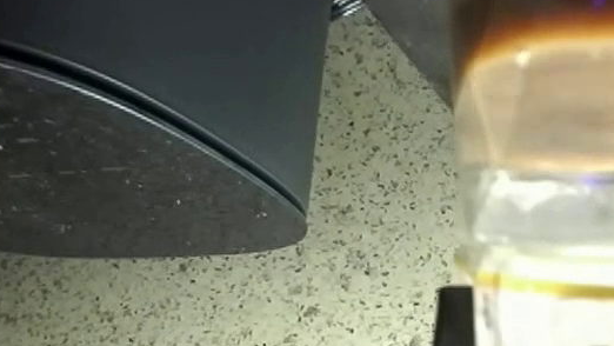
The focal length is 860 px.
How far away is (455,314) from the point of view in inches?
5.71

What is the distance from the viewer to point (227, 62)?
0.362 metres

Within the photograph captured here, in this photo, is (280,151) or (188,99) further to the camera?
(280,151)

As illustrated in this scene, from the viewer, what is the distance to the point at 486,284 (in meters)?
0.137

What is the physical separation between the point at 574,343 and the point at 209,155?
0.234 meters

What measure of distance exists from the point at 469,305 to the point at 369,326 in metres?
0.349

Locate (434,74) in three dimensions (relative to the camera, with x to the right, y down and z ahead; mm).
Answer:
(43, -33, 289)

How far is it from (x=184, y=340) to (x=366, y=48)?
0.691 feet

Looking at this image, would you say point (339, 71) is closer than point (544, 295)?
No

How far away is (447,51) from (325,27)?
19.1 centimetres

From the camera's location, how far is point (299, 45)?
1.373 feet

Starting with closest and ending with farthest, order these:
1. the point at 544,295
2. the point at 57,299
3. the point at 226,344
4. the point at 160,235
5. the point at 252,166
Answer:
1. the point at 544,295
2. the point at 252,166
3. the point at 160,235
4. the point at 226,344
5. the point at 57,299

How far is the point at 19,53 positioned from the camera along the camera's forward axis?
0.967 ft

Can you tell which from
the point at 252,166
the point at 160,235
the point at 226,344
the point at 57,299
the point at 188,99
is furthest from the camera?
the point at 57,299

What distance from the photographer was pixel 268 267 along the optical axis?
527 millimetres

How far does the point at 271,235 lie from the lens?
0.449 meters

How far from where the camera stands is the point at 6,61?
290 mm

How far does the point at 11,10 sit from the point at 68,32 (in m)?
0.017

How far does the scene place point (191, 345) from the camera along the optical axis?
0.536m

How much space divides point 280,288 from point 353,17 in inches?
6.84

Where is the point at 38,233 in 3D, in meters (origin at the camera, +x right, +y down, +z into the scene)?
(-0.142, 0.034, 0.491)

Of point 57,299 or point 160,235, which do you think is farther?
point 57,299

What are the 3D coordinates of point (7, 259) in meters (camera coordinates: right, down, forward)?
(-0.198, 0.060, 0.615)
